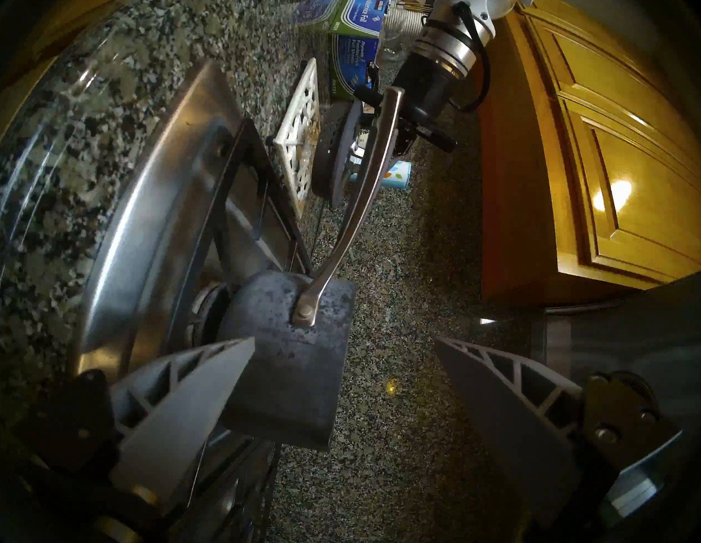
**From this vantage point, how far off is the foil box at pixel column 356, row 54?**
It's roughly 47.2 centimetres from the lens.

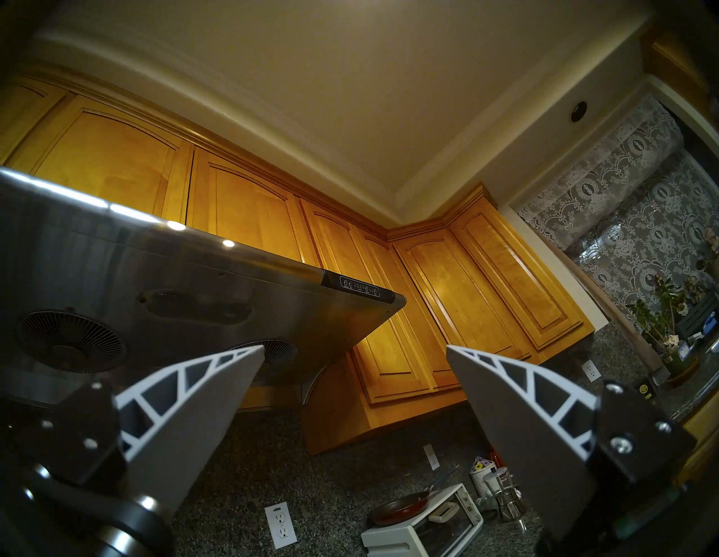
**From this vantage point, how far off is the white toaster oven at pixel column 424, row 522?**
It's roughly 66.7 centimetres from the lens.

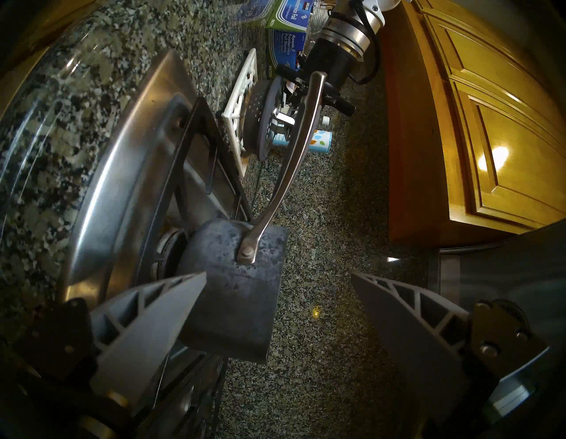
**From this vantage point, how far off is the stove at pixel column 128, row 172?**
It's roughly 14.1 centimetres from the lens.

